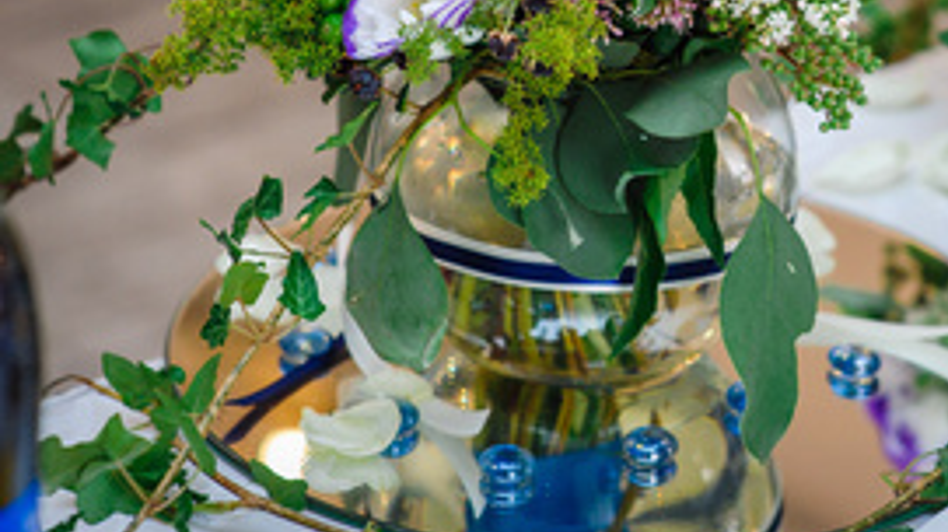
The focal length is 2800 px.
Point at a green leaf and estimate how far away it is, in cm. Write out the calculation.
Location: (767, 320)
Edges: (764, 460), (771, 201)
Size in pixels = sqrt((771 - 764)^2 + (460 - 201)^2) = 259 px
Physical size ≈ 10.3 cm
Distance = focal length * physical size / size in pixels = 2800 * 10.3 / 259 = 111.4 cm
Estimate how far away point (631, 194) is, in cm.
114.0
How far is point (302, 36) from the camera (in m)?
1.10
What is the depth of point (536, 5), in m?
1.08
